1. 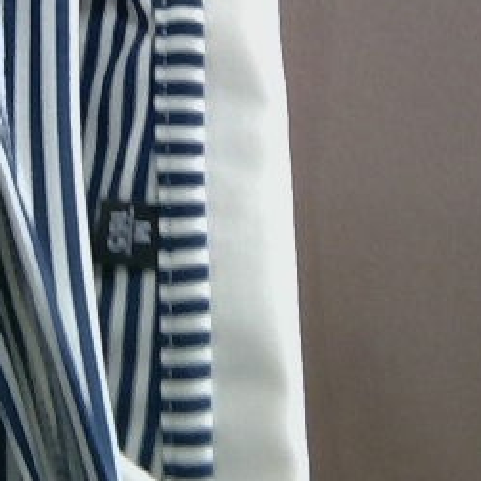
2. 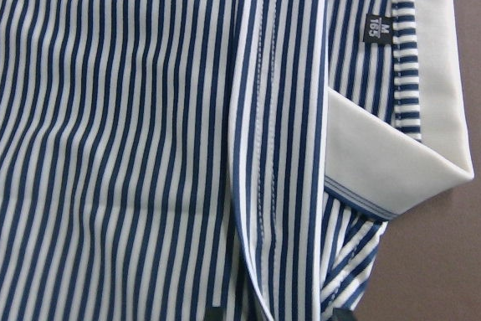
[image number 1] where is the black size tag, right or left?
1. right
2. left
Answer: 2
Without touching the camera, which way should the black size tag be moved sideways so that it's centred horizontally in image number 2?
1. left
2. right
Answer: 1
